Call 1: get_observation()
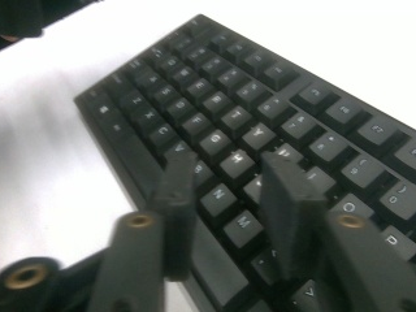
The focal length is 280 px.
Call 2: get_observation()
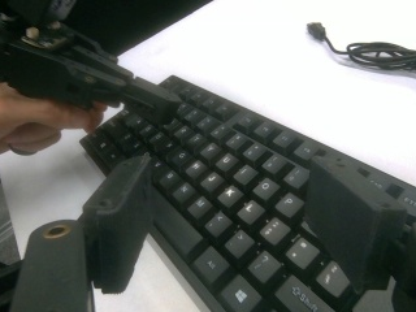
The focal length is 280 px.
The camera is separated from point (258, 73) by thirty-two centimetres.
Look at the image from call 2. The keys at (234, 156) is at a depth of twenty-one centimetres.
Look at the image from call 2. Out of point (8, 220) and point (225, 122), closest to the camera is point (225, 122).
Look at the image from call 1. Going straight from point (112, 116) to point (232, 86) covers eight centimetres.
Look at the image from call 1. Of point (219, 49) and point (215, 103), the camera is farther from point (219, 49).
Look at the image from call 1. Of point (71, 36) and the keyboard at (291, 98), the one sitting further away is point (71, 36).
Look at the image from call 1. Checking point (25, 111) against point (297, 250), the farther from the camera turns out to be point (25, 111).
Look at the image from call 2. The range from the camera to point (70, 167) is twenty-eight centimetres.
